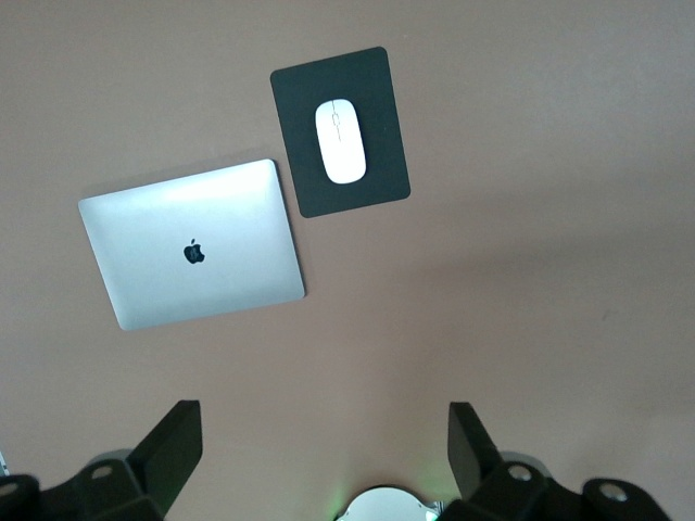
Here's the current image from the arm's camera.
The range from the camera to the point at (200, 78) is 0.583 m.
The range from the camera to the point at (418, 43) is 0.565 m.
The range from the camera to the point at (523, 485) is 0.100 m.
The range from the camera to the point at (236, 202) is 0.611 m.
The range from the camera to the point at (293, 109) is 0.588 m.
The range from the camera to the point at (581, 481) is 0.711 m.
